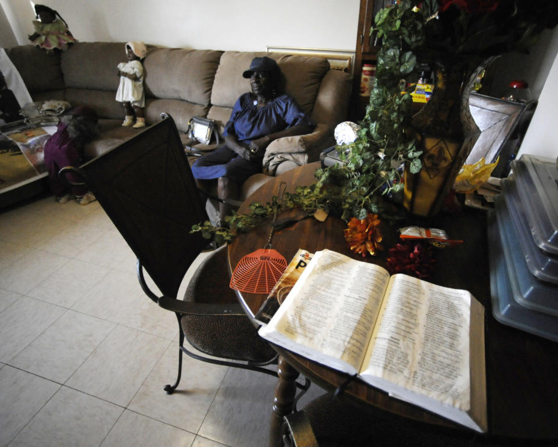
Can you see whether the beige sofa at (187, 93) or the yellow package at (474, 176) is farther from the camera?
=> the beige sofa
how wide would u say the magazine cover at (34, 144) is
=> 0.24 meters
Could you tell me the width of the bible page at (422, 343)?
=> 0.21 meters
